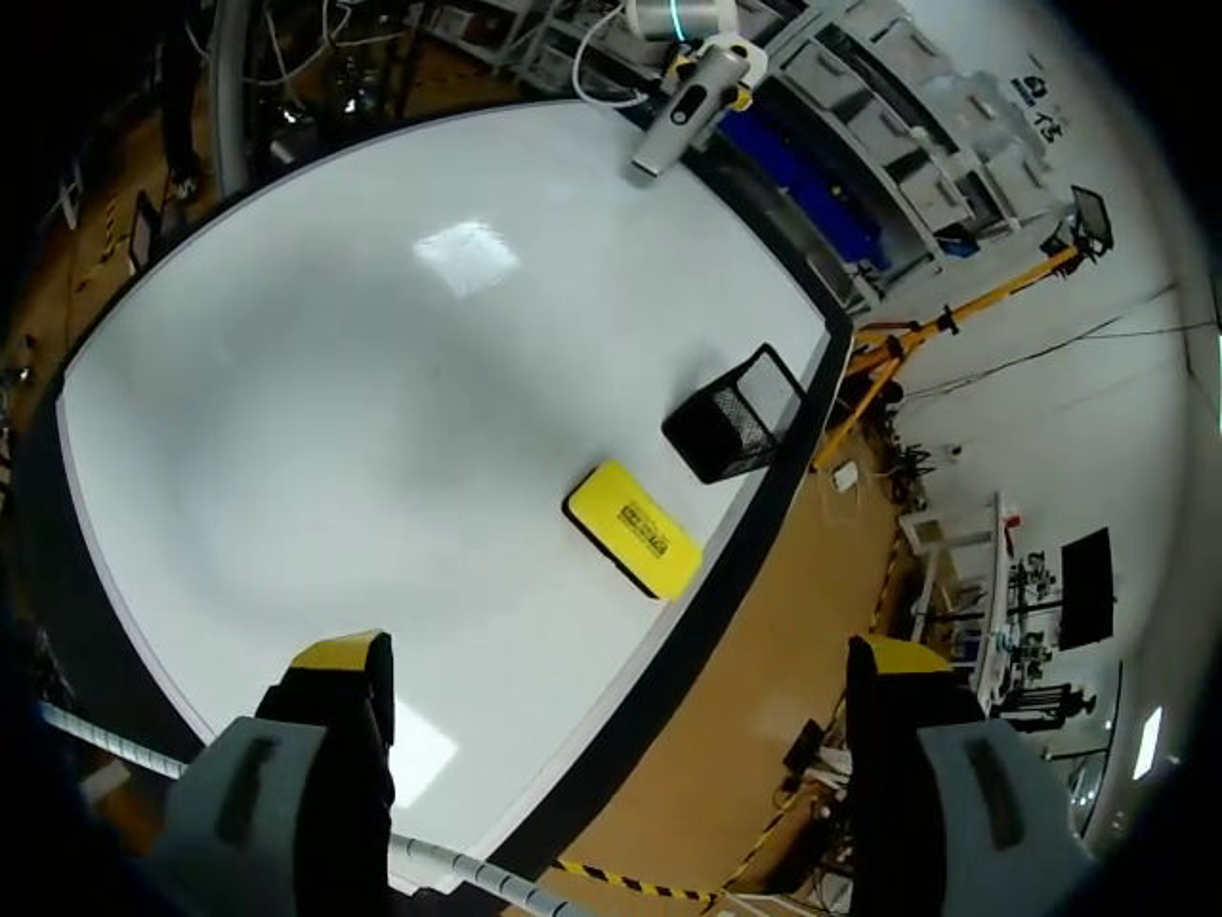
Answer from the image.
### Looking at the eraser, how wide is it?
5.2 centimeters.

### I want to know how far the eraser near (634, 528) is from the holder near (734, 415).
11.1 centimeters.

